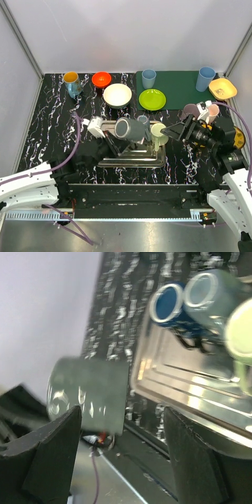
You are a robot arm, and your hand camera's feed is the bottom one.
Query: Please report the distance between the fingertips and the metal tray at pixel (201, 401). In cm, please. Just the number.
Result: 28.0
